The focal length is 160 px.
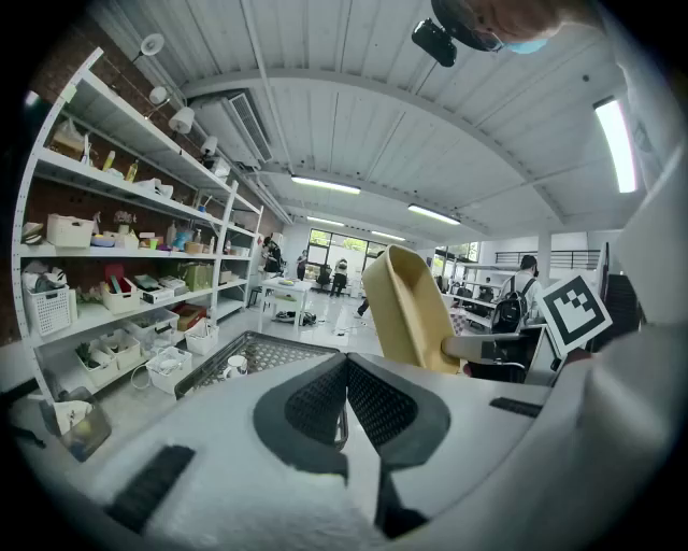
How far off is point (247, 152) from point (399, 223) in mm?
4609

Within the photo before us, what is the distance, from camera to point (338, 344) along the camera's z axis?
7.810 ft

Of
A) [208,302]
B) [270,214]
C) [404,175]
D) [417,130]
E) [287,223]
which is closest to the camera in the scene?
[417,130]

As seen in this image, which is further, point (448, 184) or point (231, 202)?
point (448, 184)

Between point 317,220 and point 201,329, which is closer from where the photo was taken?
point 201,329

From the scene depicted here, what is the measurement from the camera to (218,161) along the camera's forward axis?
1332 mm

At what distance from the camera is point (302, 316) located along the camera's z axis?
2.903m

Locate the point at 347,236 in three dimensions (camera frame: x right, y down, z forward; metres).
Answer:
(0.088, -1.331, 5.537)

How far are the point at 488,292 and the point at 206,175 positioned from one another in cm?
626.8

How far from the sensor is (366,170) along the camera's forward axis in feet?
8.629

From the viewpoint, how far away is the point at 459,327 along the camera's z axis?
2527mm

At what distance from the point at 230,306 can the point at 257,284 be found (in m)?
1.080

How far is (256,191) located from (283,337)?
315.2cm

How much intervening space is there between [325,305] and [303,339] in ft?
7.416

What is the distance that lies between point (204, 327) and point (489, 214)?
551.5 cm

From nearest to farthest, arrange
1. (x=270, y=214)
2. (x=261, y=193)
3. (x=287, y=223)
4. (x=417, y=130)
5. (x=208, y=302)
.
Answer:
(x=417, y=130), (x=208, y=302), (x=261, y=193), (x=270, y=214), (x=287, y=223)

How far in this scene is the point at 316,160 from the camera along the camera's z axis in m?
2.529

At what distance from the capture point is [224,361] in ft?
2.073

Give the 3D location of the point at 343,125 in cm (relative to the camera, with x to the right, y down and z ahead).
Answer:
(-2.3, -191.0, 164.5)

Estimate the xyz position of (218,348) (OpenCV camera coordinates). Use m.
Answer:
(-1.495, 0.872, 1.537)

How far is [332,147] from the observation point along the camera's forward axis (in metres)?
2.135

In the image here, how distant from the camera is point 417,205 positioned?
2.826 meters

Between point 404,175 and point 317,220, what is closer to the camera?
point 404,175
